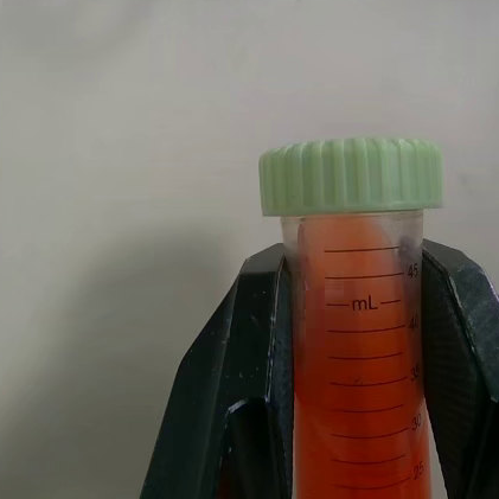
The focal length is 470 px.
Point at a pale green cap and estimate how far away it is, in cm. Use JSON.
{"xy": [362, 173], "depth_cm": 7.6}
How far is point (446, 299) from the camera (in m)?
0.075
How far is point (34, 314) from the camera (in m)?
0.110
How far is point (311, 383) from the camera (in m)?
0.084
